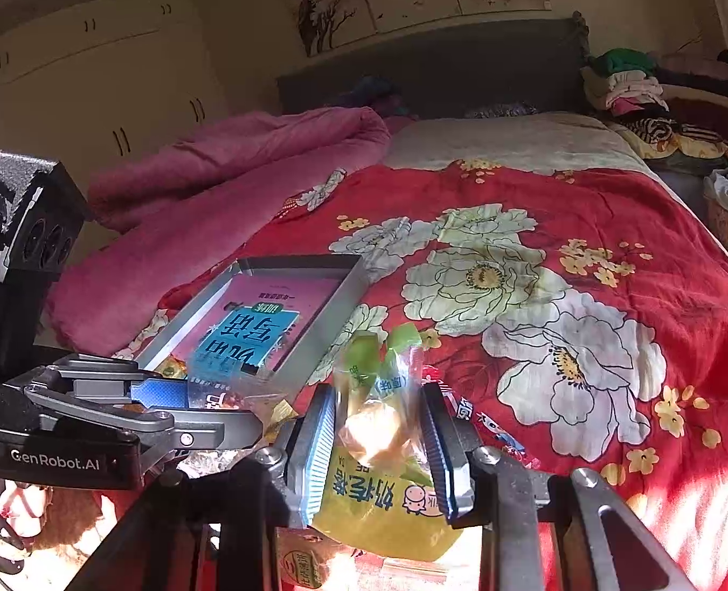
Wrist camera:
Is the point at (151, 424) more in the foreground than the point at (373, 30)? Return a boolean.
True
Checking: how far is the yellow snack bag at (383, 501) from my camera right now? Tell me briefly.
It's about 0.105 m away.
what is distance between the point at (375, 535) and the yellow snack bag at (383, 501)
Tell me briefly.
0.015 m
Is the point at (610, 188) further away from the camera than the point at (572, 468)? Return a boolean.
True
Quick one: depth of the point at (615, 139)? Tell me briefly.
Looks like 0.703 m.
